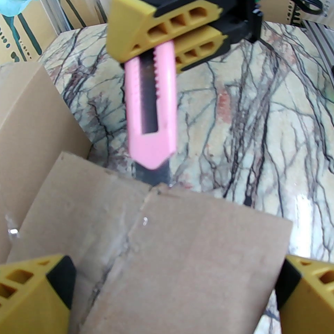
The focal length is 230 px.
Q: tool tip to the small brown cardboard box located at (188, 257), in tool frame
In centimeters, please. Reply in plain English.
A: To bring the fingertips to the small brown cardboard box located at (188, 257), the gripper must move 1.0 centimeters to the right, 0.9 centimeters up and 0.4 centimeters back.
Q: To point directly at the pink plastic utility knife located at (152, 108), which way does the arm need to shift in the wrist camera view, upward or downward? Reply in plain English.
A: Pointing the TCP at the pink plastic utility knife located at (152, 108) means moving it in the image up.
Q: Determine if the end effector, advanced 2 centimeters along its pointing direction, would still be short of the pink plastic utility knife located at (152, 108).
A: Yes
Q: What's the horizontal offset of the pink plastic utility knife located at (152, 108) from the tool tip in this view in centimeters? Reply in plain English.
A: To line the gripper up with the pink plastic utility knife located at (152, 108), it needs to move 0.4 centimeters to the left.
